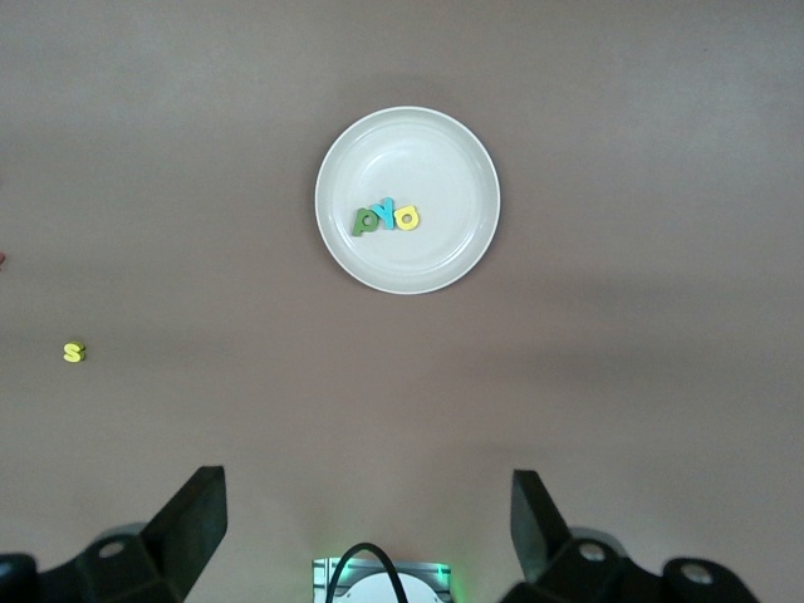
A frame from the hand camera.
the beige plate at <440, 165> sideways correction (centimetres; use signs: + is right) ... 5.2
wrist cam up-down from the gripper axis to the beige plate at <440, 165> (centimetres; use signs: + is up) ... 16.6
remaining fingertip advance to the beige plate at <440, 165> (centimetres) ... 38.3
